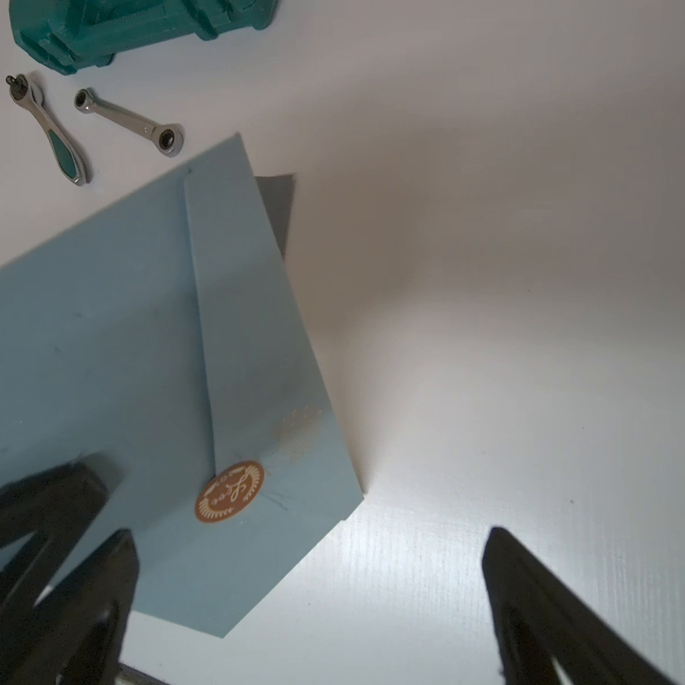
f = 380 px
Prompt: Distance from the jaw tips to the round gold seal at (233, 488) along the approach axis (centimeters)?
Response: 5.5 centimetres

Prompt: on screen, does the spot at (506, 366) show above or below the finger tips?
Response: above

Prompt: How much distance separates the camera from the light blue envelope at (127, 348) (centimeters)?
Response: 10.2 centimetres

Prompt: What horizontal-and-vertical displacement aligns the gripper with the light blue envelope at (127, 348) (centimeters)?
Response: 4.8 centimetres to the left, 3.9 centimetres up

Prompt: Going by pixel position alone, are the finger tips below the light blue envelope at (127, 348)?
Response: yes

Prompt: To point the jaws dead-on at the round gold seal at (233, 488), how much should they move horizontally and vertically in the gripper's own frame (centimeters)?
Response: 3.1 centimetres to the left, 3.7 centimetres down

